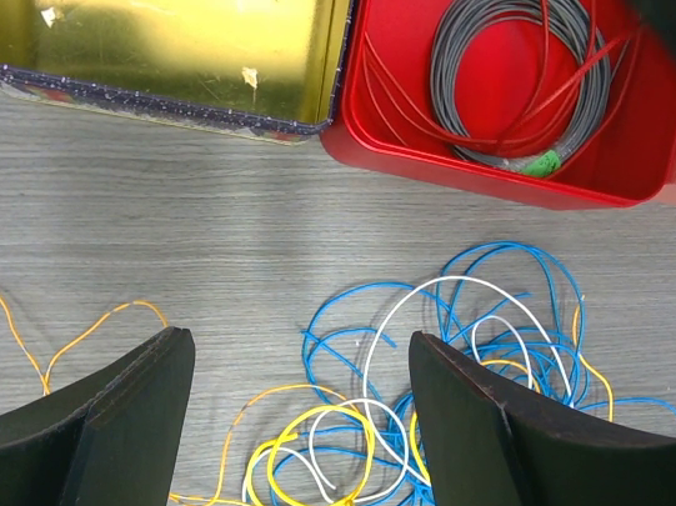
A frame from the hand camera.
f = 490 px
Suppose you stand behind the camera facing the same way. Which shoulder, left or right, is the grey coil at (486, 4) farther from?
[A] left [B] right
A
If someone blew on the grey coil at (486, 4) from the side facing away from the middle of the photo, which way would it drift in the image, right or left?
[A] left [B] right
A
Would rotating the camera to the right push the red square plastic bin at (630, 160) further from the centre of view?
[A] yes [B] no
B
